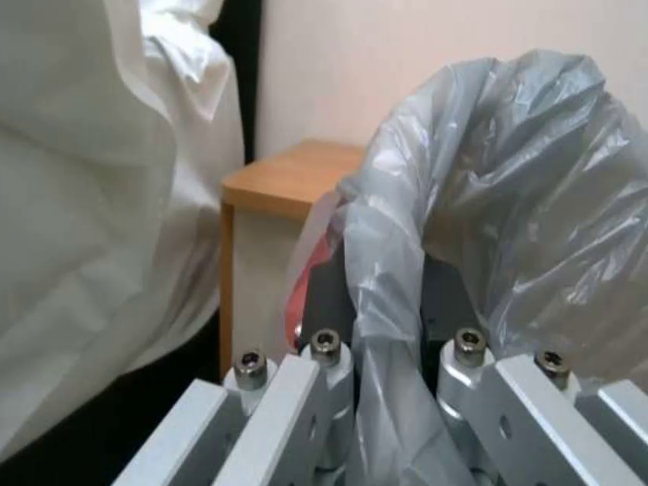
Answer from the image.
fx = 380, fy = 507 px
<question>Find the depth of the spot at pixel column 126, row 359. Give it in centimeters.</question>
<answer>~34 centimetres</answer>
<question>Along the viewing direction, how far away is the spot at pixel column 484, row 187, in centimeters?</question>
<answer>~15 centimetres</answer>
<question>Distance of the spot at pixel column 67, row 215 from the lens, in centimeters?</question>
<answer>~20 centimetres</answer>
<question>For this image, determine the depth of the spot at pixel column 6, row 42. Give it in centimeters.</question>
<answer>~14 centimetres</answer>
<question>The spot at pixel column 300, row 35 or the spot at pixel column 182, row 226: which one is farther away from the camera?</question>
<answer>The spot at pixel column 300, row 35</answer>
